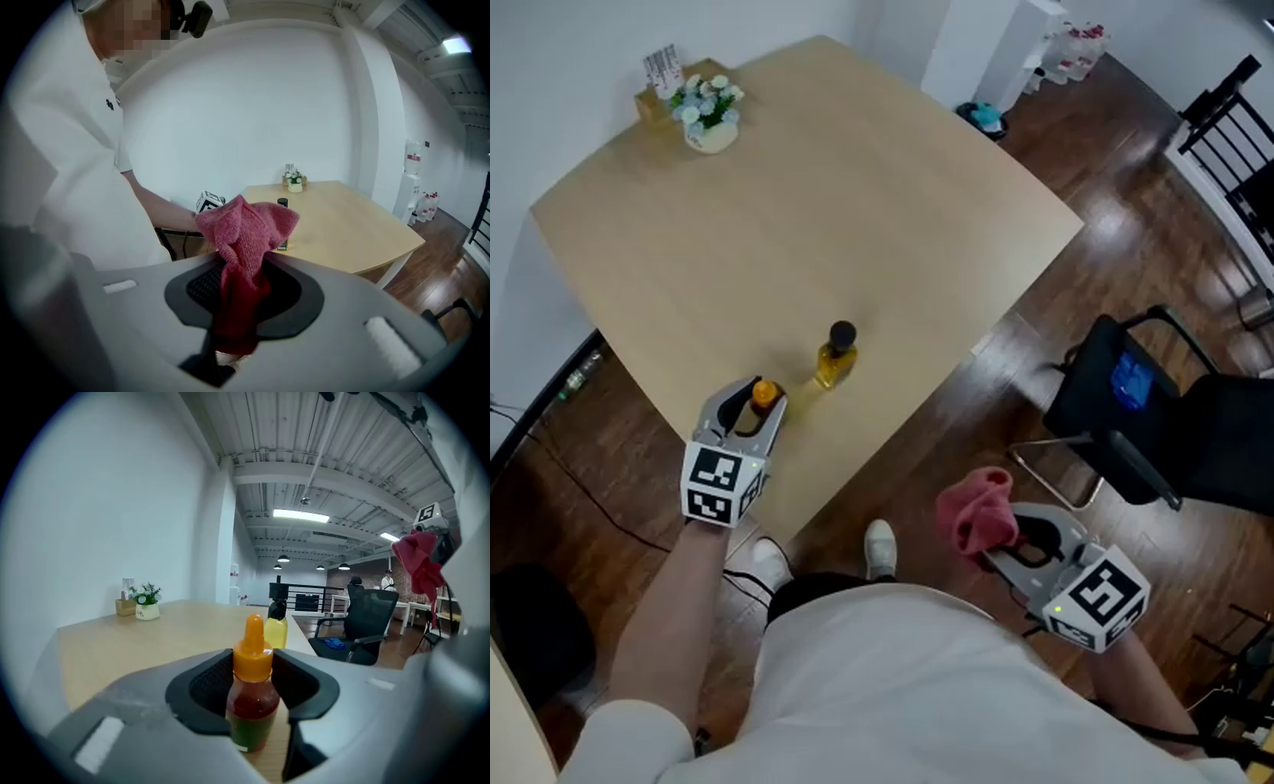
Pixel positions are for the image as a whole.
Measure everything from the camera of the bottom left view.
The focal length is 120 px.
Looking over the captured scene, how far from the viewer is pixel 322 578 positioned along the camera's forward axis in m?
4.172

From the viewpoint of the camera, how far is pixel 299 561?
426.3 centimetres

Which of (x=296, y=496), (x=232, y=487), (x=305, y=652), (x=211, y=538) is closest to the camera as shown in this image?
(x=305, y=652)

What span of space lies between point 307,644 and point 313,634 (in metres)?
2.099

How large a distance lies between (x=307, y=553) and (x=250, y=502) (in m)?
3.010

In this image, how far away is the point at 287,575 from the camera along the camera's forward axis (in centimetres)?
435.5

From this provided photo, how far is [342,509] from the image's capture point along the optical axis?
6.676 ft

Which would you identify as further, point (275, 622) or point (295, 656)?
point (275, 622)

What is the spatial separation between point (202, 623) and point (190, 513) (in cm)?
116.6

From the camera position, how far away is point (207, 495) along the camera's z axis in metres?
1.257

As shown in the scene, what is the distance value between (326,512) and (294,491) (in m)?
1.136

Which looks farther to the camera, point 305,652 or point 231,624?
point 231,624

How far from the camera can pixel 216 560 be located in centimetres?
130.2

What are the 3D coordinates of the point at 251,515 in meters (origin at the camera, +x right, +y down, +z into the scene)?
(0.138, -2.181, 3.049)

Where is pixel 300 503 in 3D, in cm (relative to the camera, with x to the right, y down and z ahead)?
(128.1, -207.2, 224.0)

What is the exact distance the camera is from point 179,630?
1.334 feet

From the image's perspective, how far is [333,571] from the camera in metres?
4.117

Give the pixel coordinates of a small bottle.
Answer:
(251, 699)
